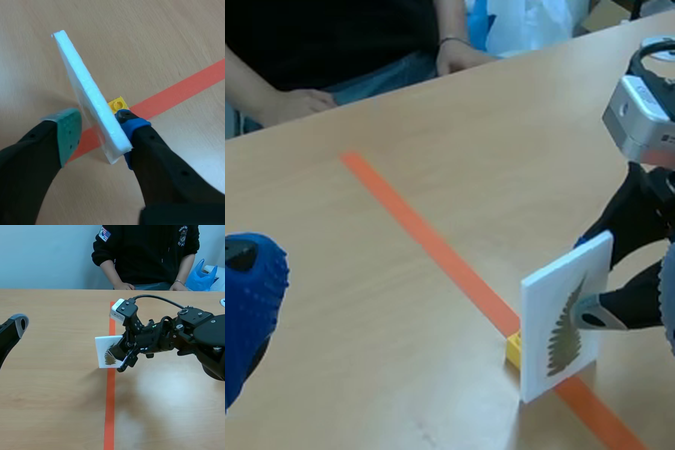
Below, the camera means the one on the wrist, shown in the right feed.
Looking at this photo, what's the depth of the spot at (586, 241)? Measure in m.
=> 0.363 meters
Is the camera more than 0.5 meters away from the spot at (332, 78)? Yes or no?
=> Yes
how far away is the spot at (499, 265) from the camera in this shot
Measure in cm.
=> 47.6 centimeters
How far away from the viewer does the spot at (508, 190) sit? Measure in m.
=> 0.555 meters
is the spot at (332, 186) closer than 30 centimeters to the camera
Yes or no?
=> No
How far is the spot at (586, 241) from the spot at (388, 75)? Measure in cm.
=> 71.1 centimeters
